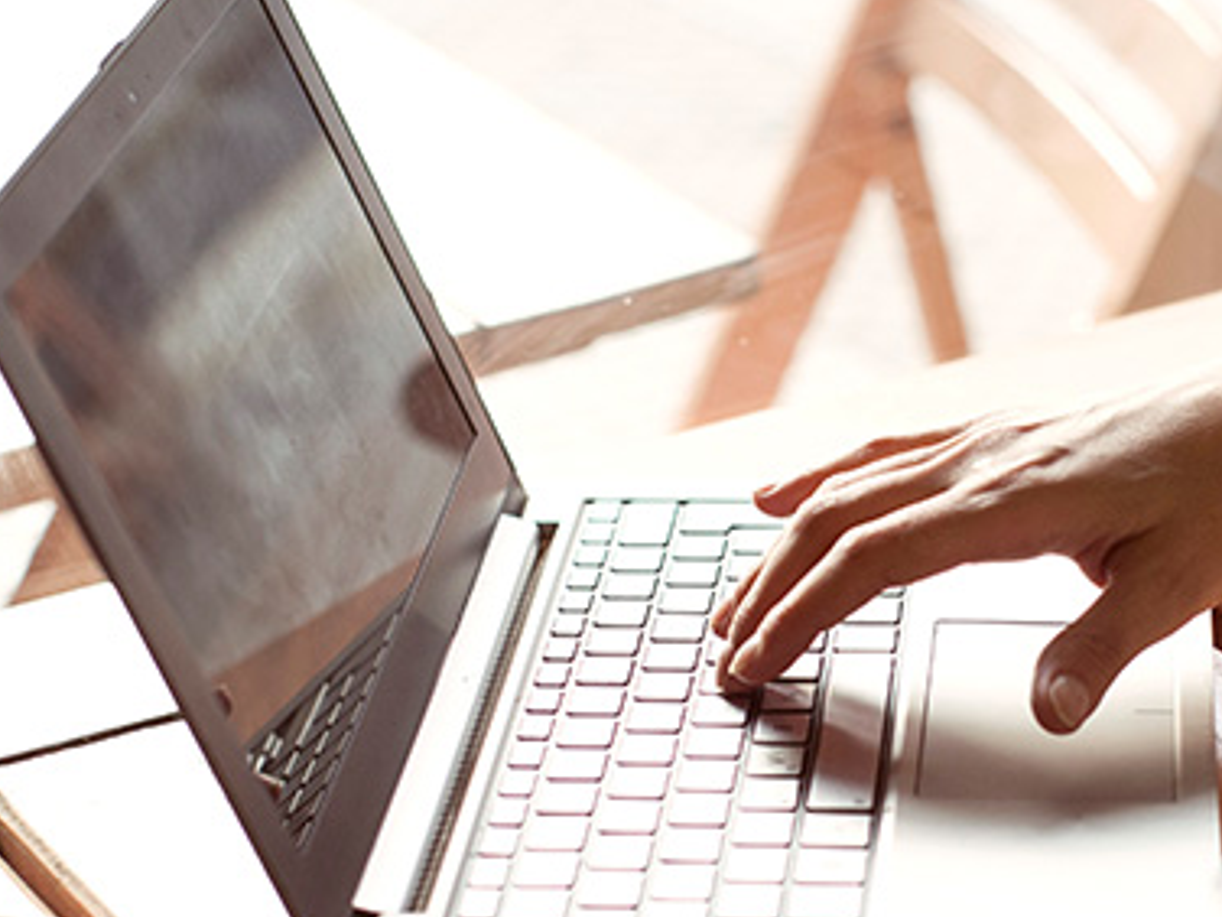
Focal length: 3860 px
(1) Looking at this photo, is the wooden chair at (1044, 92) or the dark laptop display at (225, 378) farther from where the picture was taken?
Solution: My answer is the wooden chair.
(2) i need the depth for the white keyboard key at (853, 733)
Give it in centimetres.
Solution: About 108.3 centimetres from the camera.
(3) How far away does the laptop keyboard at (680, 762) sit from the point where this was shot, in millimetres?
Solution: About 1075 millimetres from the camera.
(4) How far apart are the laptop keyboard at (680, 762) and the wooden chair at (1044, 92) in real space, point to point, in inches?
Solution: Straight line: 28.8 inches.
